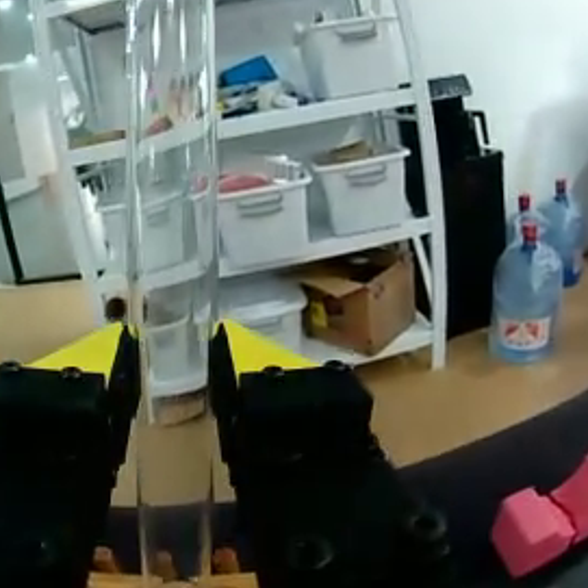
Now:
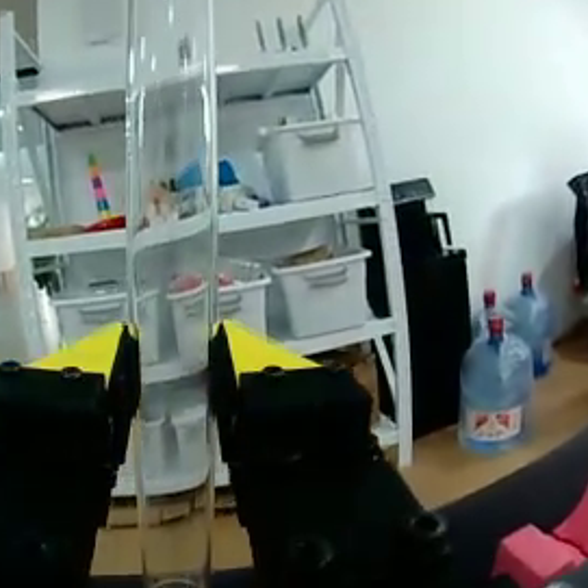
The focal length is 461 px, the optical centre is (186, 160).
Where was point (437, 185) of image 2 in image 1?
[474, 82]
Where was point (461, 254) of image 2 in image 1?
[497, 155]
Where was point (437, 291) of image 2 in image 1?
[473, 193]
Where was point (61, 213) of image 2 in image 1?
[100, 116]
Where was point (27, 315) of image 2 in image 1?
[73, 224]
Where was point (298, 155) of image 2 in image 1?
[335, 52]
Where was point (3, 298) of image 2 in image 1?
[48, 199]
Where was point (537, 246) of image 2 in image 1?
[572, 151]
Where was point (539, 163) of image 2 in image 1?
[576, 69]
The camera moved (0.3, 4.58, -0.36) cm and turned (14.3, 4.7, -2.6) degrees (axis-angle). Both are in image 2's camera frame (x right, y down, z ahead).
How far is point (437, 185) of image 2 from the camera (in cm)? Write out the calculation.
Match in image 1: (474, 82)
Lens distortion: too large to triangulate
Depth by eye ≈ 183.6 cm
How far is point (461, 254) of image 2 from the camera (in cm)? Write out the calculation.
Match in image 1: (497, 155)
Lens distortion: too large to triangulate
Depth by eye ≈ 143.4 cm
